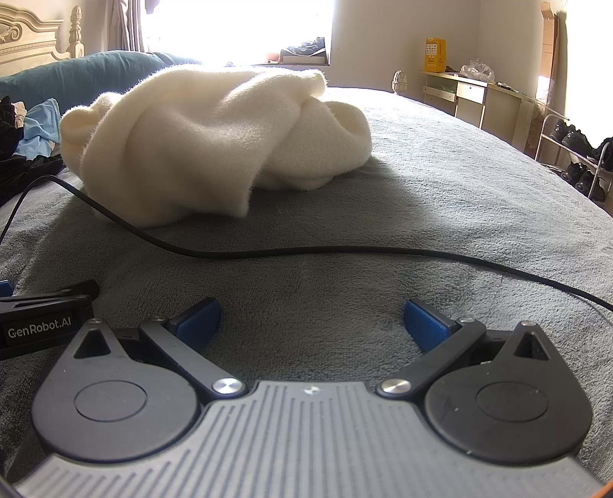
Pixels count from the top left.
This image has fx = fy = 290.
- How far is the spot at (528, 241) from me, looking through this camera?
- about 18.3 centimetres
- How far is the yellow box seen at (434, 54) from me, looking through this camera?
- about 139.9 centimetres
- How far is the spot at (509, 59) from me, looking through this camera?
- about 125.1 centimetres
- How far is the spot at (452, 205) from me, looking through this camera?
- about 21.9 centimetres
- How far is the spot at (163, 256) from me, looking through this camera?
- about 16.7 centimetres
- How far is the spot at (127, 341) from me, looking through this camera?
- about 7.8 centimetres
